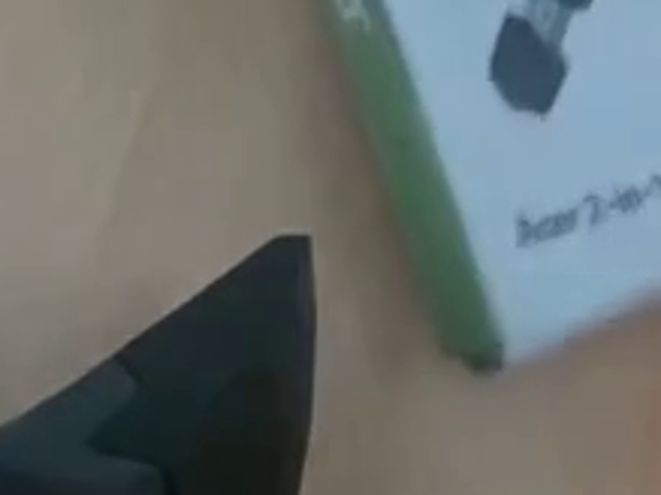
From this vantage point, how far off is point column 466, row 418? Seen from the camera, point column 466, row 418 lies at a depth of 14.7cm.
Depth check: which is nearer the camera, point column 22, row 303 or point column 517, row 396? In the comparison between point column 22, row 303 and point column 517, row 396, the closer to the camera is point column 22, row 303.
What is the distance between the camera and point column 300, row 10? From the viewpoint of this photo, point column 300, row 10 is 14.5cm away.
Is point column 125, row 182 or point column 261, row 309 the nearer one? Out of point column 125, row 182 and point column 261, row 309, closest to the camera is point column 261, row 309.
